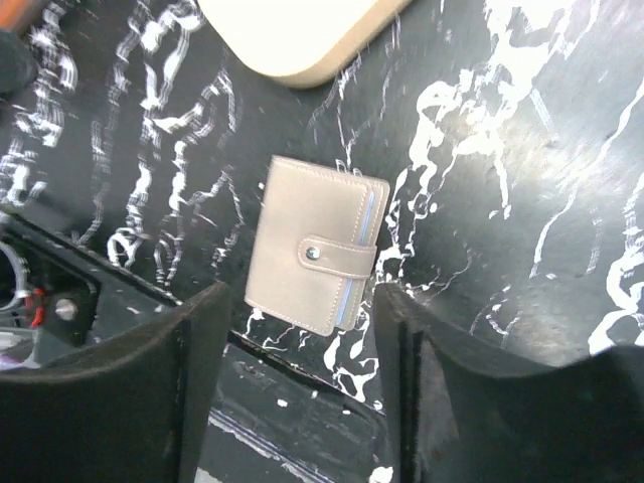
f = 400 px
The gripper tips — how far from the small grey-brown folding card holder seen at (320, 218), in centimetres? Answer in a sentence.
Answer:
I'd put it at 10.8 centimetres.
